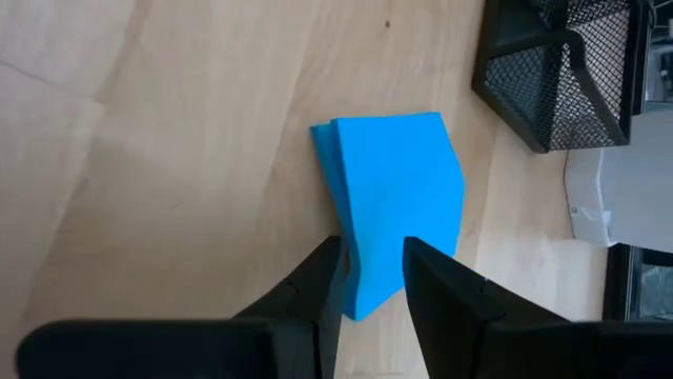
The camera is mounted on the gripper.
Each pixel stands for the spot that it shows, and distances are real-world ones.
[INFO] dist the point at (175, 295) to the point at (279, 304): 5.3 cm
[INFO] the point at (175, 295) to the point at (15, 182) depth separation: 2.3 cm
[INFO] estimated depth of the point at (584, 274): 37.0 cm
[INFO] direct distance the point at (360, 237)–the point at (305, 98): 5.6 cm
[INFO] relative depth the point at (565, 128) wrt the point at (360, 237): 10.3 cm
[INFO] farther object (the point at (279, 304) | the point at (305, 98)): The point at (305, 98)
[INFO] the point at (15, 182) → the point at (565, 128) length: 27.6 cm
